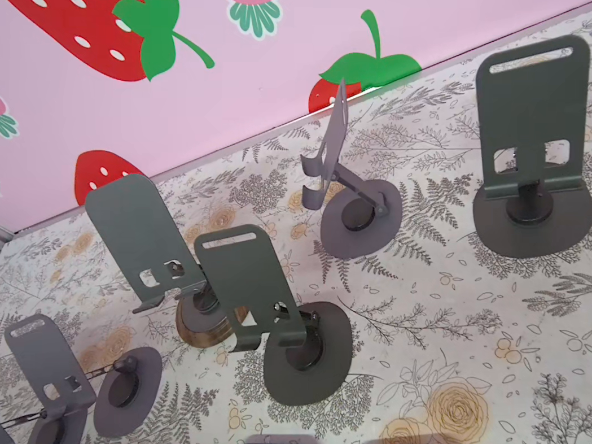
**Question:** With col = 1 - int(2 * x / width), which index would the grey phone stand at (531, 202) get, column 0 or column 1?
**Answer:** column 0

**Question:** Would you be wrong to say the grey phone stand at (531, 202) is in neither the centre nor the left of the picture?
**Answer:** no

